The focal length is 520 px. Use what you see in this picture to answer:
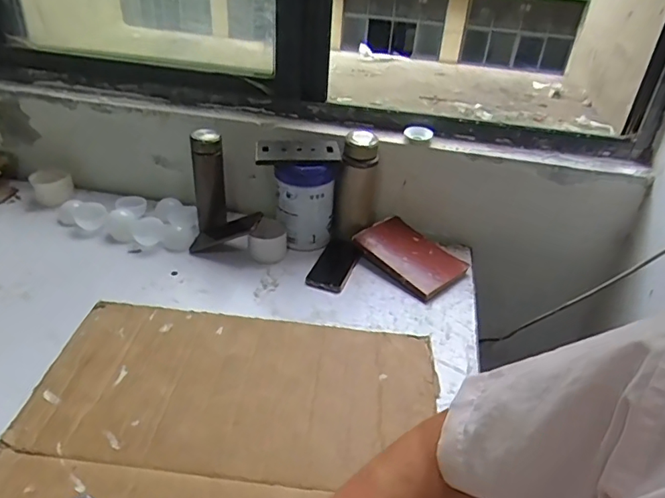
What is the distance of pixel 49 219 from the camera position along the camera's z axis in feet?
3.753

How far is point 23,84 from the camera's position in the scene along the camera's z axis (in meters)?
1.203

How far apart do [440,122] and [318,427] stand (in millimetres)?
679

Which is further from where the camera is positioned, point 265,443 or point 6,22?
point 6,22

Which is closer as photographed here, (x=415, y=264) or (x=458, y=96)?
(x=415, y=264)

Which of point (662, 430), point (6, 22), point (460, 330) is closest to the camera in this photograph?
point (662, 430)

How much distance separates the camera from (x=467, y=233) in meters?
1.165

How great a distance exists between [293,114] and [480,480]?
91.2 centimetres

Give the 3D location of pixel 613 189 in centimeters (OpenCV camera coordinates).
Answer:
(57.2, -12.2, 106.2)

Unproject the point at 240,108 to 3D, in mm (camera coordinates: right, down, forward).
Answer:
(-202, -310, 1151)

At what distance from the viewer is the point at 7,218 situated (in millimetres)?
1148

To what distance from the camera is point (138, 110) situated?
3.825 feet

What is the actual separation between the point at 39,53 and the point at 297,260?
2.520 feet

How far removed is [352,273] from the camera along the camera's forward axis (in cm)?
105.3

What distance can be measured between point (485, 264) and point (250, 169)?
57.7cm

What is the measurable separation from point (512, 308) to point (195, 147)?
0.810 meters

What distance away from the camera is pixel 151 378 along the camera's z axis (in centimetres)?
81.2

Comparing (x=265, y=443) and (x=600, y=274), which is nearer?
(x=265, y=443)

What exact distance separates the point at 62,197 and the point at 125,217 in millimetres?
202

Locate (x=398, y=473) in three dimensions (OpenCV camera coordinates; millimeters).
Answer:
(51, 175, 404)

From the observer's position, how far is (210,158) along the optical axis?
105.0 centimetres

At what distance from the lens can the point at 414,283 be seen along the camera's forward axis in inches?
40.74

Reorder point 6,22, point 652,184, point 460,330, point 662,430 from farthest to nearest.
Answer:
1. point 6,22
2. point 652,184
3. point 460,330
4. point 662,430
